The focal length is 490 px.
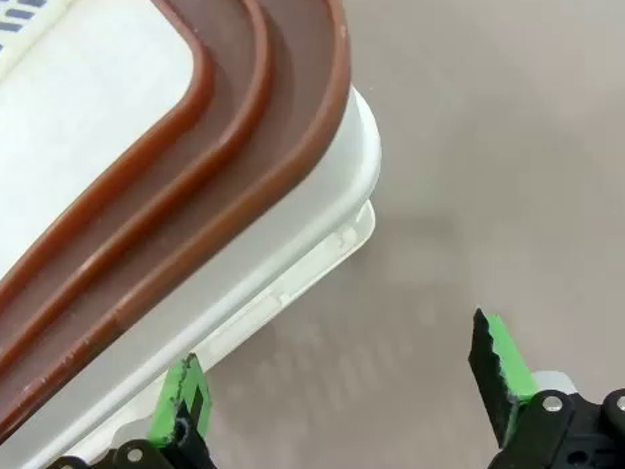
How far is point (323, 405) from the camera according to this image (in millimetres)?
243

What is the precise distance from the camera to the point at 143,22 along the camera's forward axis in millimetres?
266

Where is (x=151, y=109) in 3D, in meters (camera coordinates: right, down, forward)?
(-0.092, -0.071, 0.262)

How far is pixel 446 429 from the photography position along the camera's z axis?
0.765 ft

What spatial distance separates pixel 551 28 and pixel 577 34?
16 millimetres

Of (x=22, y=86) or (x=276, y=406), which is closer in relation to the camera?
(x=276, y=406)

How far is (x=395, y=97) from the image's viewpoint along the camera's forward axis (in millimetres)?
247

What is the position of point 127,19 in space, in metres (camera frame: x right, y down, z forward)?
(-0.115, -0.133, 0.268)

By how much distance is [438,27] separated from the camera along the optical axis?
0.805 feet

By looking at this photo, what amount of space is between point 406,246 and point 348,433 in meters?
0.10

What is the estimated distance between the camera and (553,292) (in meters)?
0.23

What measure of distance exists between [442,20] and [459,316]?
15.9cm

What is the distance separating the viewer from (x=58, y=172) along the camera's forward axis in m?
0.27

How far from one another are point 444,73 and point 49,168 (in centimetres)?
23.9

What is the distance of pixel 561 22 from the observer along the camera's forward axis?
0.23 metres

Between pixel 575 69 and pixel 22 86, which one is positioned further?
pixel 22 86

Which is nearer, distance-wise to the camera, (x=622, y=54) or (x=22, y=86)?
(x=622, y=54)

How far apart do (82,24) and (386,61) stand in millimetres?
195

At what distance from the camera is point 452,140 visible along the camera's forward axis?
0.24 meters

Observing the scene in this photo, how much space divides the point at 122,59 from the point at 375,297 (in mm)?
202

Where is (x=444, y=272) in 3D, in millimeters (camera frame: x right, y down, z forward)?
(66, 19, 238)
